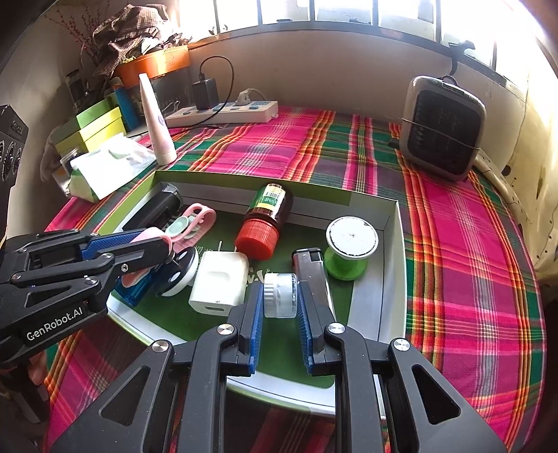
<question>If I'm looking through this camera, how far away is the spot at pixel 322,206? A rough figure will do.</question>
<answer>About 7 in.</answer>
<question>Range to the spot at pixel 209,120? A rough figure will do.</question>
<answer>About 15 in.</answer>
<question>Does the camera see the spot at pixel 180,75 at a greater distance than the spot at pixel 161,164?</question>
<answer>Yep.</answer>
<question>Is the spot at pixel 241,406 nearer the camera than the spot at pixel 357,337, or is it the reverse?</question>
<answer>The spot at pixel 357,337.</answer>
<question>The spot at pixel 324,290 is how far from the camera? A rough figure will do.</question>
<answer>About 5 in.</answer>
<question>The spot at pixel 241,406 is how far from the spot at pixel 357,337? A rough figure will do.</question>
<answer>About 3 in.</answer>
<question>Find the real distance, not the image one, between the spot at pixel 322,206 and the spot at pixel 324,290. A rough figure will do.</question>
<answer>About 3 in.</answer>
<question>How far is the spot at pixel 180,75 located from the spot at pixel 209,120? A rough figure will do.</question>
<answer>About 12 in.</answer>
